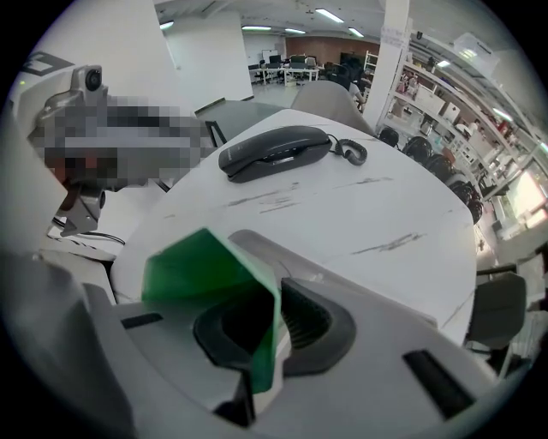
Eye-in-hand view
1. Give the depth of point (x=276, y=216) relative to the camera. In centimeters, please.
18.7 cm
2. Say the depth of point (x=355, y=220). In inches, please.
6.9 in
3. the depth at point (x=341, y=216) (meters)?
0.180 m
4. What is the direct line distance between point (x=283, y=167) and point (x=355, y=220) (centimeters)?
14.2 cm
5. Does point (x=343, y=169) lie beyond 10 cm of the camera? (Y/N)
Y
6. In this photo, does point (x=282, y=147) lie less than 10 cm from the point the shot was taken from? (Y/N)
N
